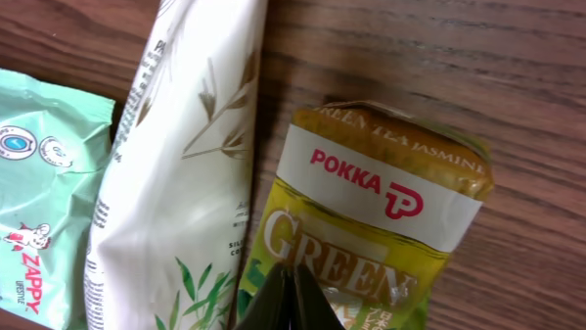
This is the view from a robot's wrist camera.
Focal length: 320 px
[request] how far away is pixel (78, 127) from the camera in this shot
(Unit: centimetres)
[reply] Roughly 12.7 centimetres from the viewpoint.
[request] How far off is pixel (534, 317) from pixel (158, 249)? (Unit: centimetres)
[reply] That's roughly 14.8 centimetres.
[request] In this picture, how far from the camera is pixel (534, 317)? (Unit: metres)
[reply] Pixel (534, 317) sits about 0.127 metres away.
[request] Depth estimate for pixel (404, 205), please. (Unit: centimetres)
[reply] Roughly 8.2 centimetres.
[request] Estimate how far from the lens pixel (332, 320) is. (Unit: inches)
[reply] 2.4 inches.
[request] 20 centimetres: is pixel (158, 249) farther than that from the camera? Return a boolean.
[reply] false
